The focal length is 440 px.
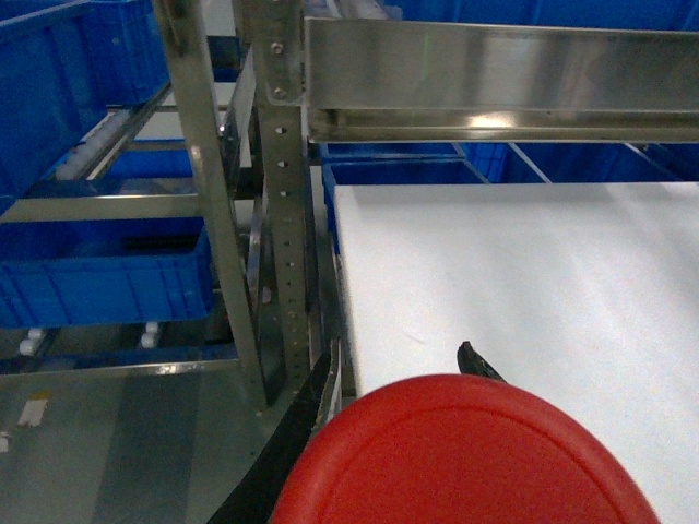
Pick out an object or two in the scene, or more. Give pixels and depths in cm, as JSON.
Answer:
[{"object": "red button", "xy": [469, 457], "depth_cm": 6.1}]

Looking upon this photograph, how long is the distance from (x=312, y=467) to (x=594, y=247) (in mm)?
466

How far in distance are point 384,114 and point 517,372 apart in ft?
0.84

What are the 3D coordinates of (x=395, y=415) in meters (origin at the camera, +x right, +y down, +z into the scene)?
(0.005, 0.020, 0.065)

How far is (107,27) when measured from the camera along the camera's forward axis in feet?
2.26

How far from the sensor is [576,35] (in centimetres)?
35.2

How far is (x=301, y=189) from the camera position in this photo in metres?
0.61

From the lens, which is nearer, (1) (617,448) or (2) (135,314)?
(1) (617,448)

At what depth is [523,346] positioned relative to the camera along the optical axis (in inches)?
14.52

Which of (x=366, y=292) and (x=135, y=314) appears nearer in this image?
(x=366, y=292)

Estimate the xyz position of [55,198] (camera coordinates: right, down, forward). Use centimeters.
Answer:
(-37.0, -9.3, 53.4)

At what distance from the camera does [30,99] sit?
0.54 m

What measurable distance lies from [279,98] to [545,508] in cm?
51.6

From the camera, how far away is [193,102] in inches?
18.60

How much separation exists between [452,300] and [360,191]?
16.5cm

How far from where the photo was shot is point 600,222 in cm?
48.3

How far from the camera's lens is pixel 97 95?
0.71m

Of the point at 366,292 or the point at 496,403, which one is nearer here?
the point at 496,403
